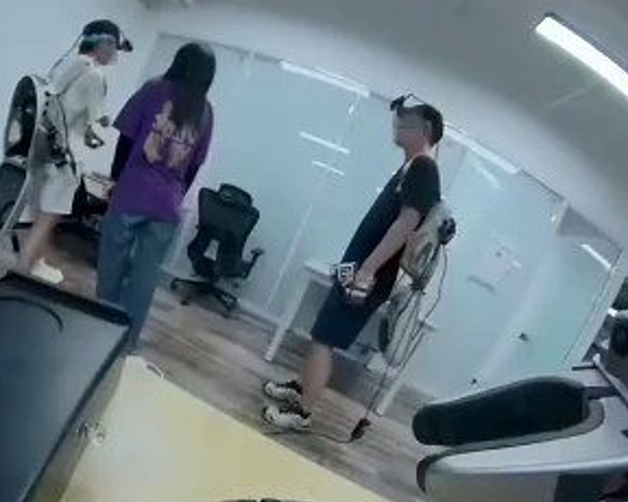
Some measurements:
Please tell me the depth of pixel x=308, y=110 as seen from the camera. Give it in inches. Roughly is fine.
134 in
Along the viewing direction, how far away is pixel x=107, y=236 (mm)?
1498 mm
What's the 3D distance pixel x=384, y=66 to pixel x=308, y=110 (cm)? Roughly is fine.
93 cm
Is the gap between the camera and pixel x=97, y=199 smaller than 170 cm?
no
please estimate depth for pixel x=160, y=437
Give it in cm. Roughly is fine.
25 cm
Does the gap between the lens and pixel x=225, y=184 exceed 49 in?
yes
